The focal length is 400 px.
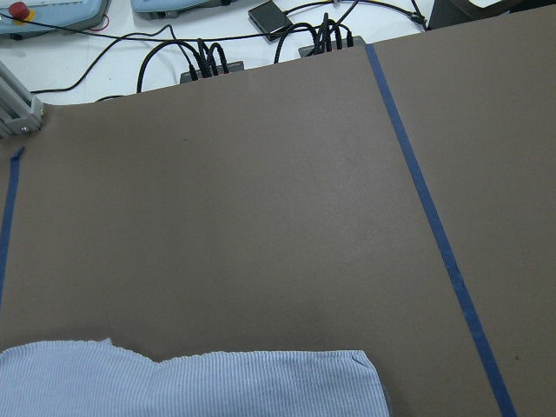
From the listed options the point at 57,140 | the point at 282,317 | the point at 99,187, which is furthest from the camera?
the point at 57,140

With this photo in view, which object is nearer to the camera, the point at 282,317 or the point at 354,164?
the point at 282,317

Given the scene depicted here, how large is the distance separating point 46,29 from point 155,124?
0.39 meters

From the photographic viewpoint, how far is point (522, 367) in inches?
11.57

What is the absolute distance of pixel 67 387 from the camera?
32.0 cm

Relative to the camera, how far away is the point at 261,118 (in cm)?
42.2

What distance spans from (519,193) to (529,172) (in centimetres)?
2.5

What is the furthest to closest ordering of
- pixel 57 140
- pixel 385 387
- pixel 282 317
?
pixel 57 140 > pixel 282 317 > pixel 385 387

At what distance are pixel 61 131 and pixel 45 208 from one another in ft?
0.31

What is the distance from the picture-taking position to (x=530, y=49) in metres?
0.42

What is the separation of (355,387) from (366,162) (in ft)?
0.65

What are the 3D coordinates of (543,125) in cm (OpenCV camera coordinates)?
(25.2, -7.8, 38.2)

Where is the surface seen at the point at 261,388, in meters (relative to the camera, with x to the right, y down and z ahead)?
(-0.013, 0.135, 0.299)

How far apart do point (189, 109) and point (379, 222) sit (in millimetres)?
237

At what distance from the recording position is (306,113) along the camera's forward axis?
0.42 m

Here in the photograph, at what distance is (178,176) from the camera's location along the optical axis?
400 millimetres

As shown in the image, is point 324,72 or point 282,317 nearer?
point 282,317

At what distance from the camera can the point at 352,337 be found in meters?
0.32

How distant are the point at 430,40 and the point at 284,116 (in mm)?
188

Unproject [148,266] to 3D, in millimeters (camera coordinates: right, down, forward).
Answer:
(-117, 53, 360)

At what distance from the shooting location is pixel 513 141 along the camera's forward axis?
1.241 feet

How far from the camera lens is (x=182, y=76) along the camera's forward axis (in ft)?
1.90

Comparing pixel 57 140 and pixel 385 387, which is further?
pixel 57 140
